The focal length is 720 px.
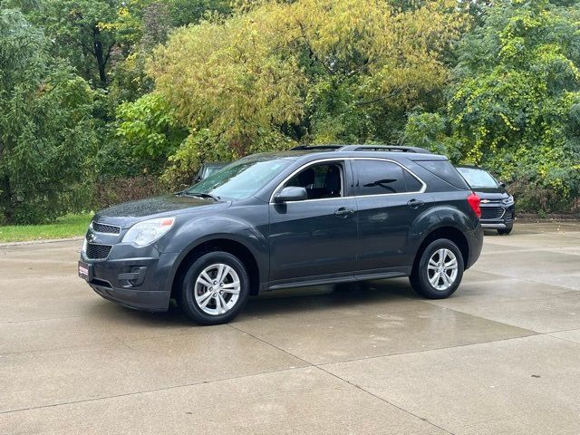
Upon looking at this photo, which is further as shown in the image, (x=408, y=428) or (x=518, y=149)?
(x=518, y=149)

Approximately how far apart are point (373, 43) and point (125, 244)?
18.2 metres

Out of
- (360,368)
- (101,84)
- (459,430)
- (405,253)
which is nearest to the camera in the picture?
(459,430)

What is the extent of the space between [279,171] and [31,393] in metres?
3.90

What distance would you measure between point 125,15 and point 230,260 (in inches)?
1285

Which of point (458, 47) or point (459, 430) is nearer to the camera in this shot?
point (459, 430)

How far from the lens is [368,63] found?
25266 millimetres

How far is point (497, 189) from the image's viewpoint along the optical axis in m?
18.5

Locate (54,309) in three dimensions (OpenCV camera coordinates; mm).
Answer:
(-2725, 1066, 8320)

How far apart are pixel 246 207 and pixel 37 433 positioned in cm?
373

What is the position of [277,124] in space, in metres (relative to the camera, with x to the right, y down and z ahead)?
(-0.41, -3.12, 24.12)

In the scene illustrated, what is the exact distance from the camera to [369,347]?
6.76m

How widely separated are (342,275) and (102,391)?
3665mm

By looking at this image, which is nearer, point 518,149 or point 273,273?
point 273,273

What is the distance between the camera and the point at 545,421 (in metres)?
4.96

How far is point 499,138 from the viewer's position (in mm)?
25031

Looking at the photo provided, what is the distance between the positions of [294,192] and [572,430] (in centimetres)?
396

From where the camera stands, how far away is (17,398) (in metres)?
5.22

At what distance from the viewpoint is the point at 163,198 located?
853cm

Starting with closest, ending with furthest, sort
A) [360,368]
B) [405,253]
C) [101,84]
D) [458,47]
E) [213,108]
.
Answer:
[360,368]
[405,253]
[213,108]
[458,47]
[101,84]

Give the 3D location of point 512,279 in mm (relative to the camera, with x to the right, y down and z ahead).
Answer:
(3374, 941, 10891)

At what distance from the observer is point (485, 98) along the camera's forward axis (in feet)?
81.0

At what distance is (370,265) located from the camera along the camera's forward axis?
8594 millimetres
